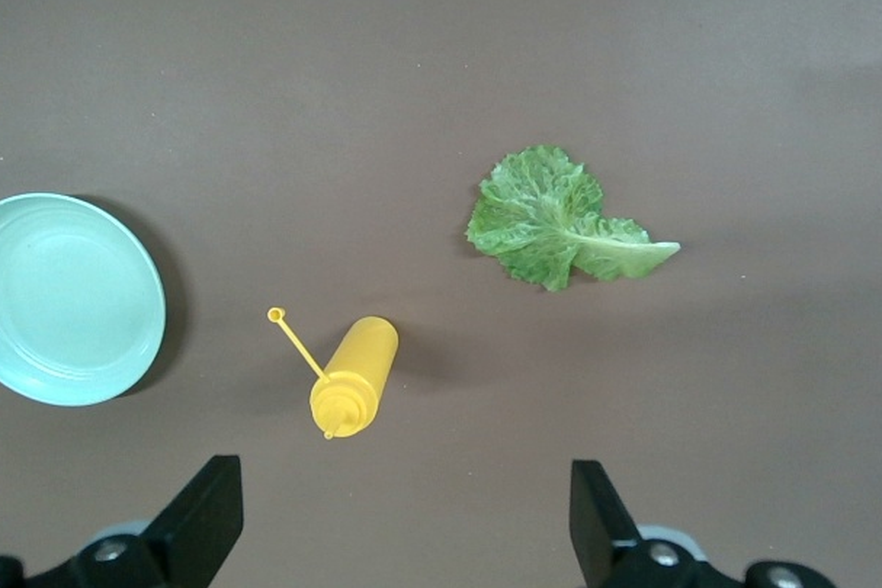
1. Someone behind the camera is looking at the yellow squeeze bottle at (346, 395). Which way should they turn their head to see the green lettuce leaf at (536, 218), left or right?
right
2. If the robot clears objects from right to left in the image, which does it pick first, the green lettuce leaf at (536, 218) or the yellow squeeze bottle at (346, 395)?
the green lettuce leaf
